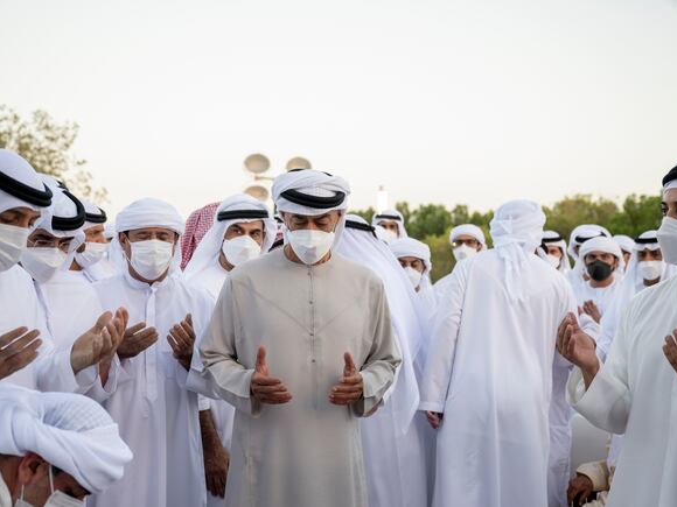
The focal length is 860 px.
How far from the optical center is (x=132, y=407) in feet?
15.2

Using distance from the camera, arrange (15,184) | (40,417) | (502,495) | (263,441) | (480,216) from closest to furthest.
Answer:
(40,417), (15,184), (263,441), (502,495), (480,216)

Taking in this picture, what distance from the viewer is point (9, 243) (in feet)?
11.2

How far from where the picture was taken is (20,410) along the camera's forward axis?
2.61 m

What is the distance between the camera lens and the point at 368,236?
5.58m

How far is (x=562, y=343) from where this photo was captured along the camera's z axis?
3.91 meters

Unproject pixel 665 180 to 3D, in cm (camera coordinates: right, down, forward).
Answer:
(139, -31, 369)

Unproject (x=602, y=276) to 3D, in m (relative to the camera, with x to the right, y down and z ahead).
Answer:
(2.84, 0.25, 9.29)

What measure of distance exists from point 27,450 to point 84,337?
1.29 metres

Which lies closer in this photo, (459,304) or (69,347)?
(69,347)

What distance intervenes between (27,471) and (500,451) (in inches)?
143

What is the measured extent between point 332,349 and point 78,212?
172cm

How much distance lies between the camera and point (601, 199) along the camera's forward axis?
39.7 m

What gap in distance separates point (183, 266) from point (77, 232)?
9.80 ft

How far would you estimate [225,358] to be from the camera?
4138mm

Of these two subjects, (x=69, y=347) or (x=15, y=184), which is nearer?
(x=15, y=184)

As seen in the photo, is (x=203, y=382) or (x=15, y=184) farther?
(x=203, y=382)

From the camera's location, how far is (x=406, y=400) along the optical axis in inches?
198

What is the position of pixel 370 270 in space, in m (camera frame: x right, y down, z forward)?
(0.17, 0.09, 4.45)

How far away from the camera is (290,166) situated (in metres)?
13.7

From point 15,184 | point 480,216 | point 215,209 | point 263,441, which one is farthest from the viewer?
point 480,216

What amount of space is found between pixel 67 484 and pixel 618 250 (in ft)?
26.2

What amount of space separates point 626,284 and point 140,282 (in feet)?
15.8
